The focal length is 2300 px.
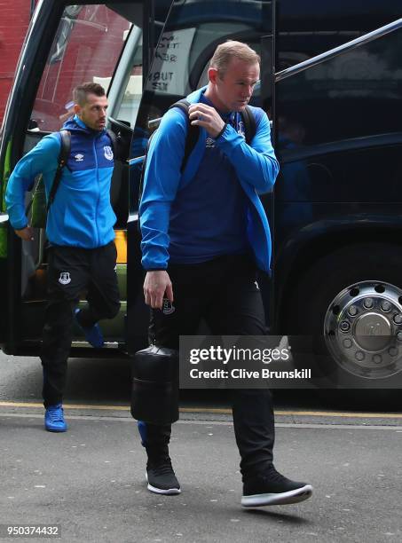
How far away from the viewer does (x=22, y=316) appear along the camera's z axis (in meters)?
13.8

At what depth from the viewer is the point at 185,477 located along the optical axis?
10398mm

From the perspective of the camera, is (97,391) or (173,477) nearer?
(173,477)

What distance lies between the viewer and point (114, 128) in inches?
563

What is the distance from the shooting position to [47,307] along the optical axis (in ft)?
41.4

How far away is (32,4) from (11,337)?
97.2 inches

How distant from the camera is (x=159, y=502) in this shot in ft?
31.2

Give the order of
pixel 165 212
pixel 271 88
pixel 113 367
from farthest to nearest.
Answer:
pixel 113 367, pixel 271 88, pixel 165 212

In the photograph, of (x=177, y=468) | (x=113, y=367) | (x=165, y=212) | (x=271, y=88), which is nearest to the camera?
(x=165, y=212)

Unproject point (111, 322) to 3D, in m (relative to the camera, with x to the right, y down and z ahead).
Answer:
(-0.53, 0.30, 13.70)

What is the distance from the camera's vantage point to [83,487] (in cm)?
1002

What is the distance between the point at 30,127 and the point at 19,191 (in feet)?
4.56

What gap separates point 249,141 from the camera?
934cm

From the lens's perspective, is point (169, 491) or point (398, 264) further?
point (398, 264)

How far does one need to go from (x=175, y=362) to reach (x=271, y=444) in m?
0.58

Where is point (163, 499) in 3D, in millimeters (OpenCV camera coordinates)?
(-156, 953, 9617)

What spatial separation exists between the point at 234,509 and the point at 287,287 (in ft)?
13.3

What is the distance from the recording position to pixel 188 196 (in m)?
9.28

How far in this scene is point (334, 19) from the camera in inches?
496

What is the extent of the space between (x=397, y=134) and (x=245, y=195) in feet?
11.3

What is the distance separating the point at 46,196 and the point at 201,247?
3.48 m

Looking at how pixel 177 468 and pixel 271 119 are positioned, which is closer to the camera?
pixel 177 468

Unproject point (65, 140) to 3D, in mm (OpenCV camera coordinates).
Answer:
(-742, -716, 12562)
